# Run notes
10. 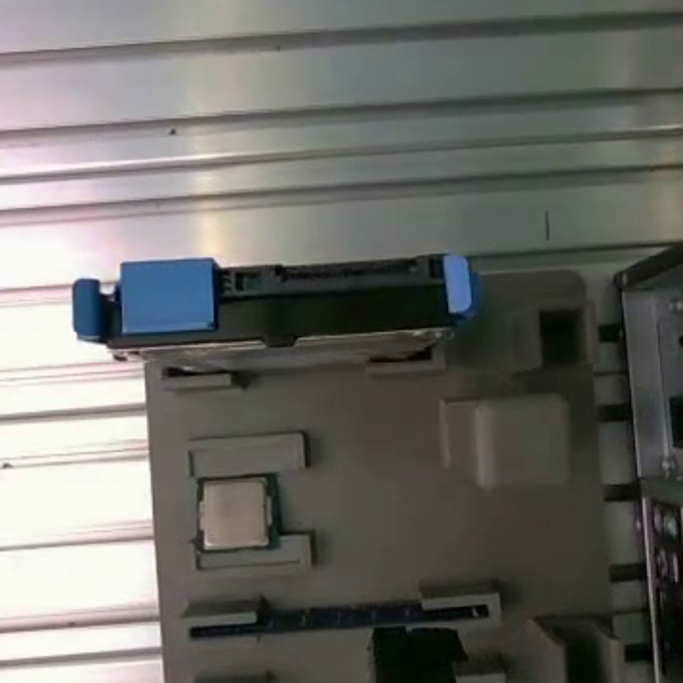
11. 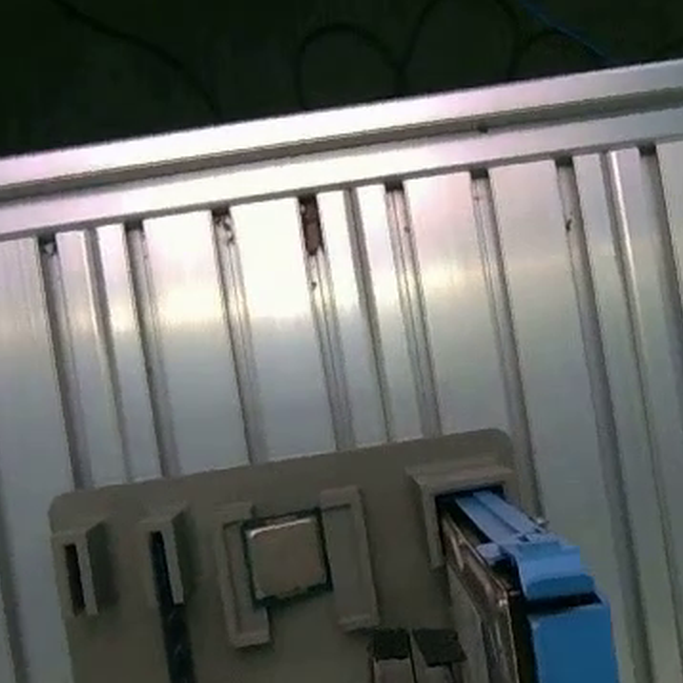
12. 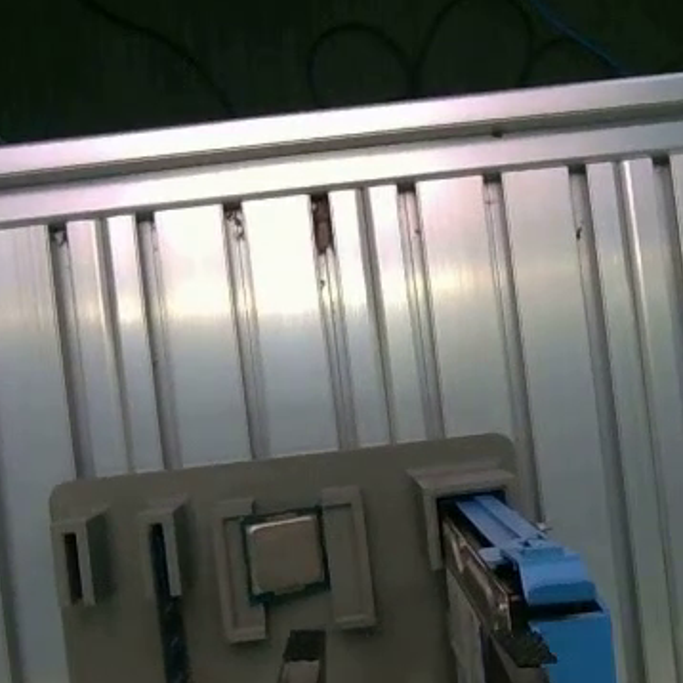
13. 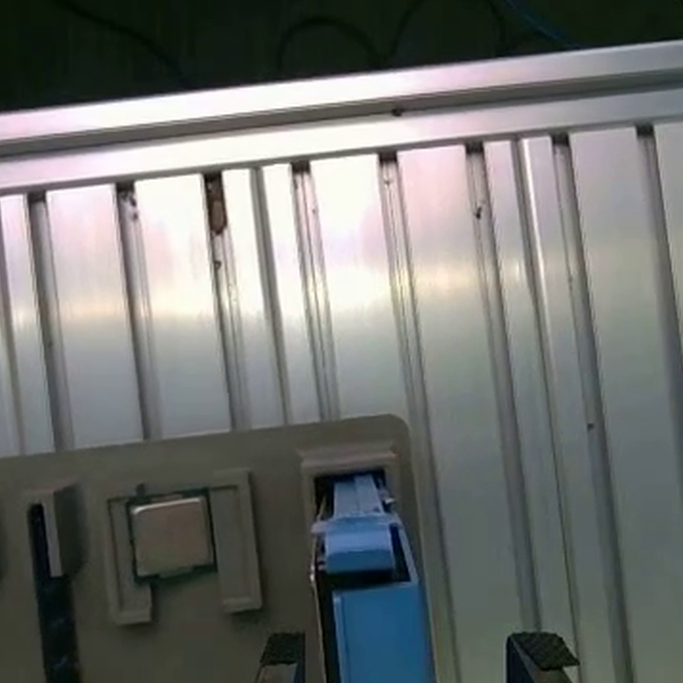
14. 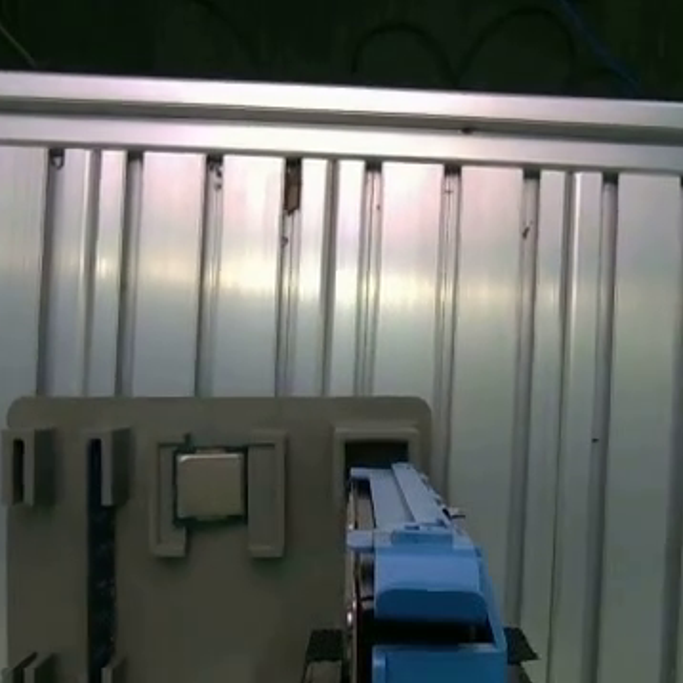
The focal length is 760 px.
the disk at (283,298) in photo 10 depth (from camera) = 221 mm.
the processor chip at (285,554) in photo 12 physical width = 32 mm.
